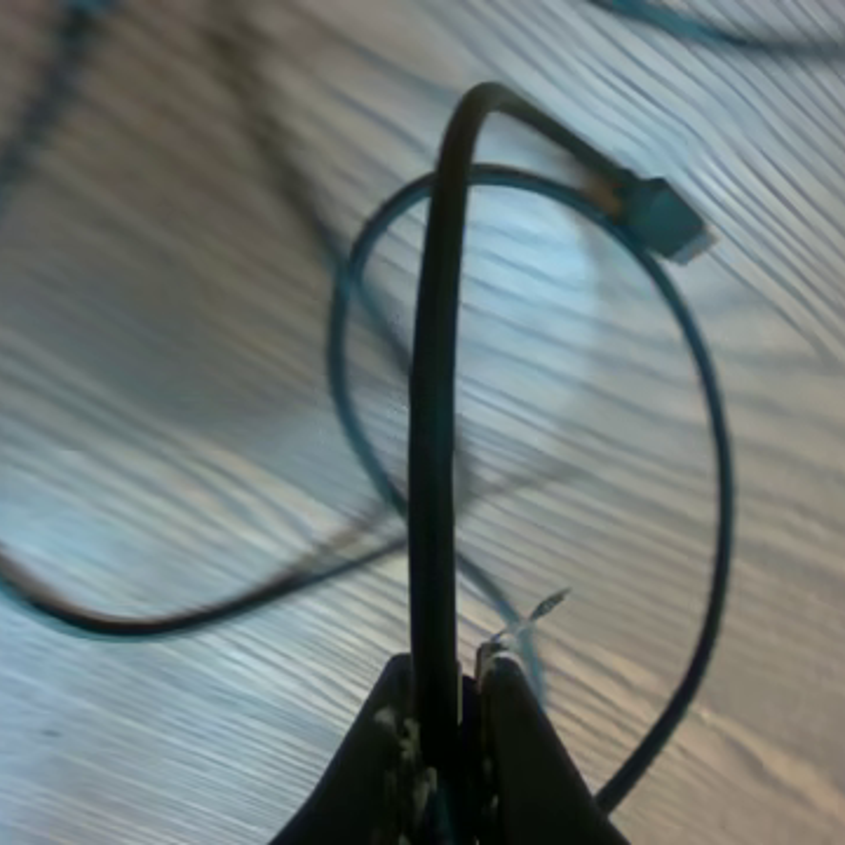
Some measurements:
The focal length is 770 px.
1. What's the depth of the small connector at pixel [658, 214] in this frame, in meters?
Its depth is about 0.208 m.
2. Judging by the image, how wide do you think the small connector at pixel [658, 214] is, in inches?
It's about 0.6 in across.
